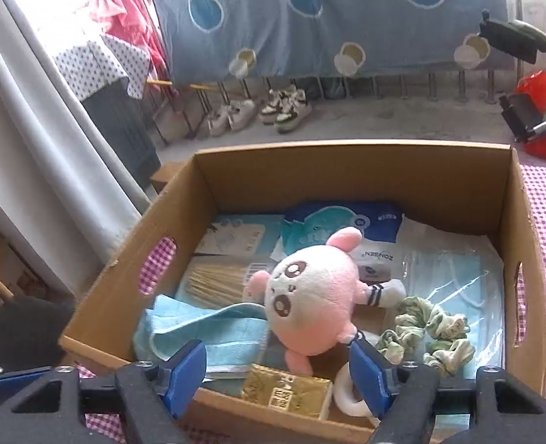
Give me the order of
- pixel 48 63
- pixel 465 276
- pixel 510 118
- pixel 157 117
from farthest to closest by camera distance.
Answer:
pixel 157 117 > pixel 48 63 > pixel 510 118 > pixel 465 276

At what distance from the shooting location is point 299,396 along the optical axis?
0.885 feet

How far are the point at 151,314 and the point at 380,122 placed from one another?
1452 mm

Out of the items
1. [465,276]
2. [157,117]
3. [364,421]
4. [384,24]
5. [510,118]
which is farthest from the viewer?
[157,117]

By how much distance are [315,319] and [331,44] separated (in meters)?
1.62

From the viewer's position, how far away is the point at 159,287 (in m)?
0.40

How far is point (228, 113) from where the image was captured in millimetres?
1910

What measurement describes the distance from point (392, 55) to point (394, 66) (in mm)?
58

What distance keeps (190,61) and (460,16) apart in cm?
142.1

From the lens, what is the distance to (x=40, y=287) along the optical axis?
129.9 centimetres

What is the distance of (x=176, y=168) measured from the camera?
1.36 m

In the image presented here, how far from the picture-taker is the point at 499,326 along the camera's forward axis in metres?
0.27

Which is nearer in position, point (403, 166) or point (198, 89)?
point (403, 166)

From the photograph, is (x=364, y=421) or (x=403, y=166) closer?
(x=364, y=421)

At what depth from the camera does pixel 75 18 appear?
1.70 m

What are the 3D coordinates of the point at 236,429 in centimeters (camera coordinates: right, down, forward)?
(-2.7, 14.6, 23.0)

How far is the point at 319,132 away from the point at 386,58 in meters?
0.49

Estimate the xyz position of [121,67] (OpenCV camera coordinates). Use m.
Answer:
(-0.637, -0.668, 1.367)

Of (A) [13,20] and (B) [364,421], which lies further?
(A) [13,20]

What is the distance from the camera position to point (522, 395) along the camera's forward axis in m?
0.07

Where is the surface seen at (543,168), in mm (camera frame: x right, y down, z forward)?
(390, -89, 422)

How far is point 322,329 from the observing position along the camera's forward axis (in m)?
0.29

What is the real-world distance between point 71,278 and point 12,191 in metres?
0.41
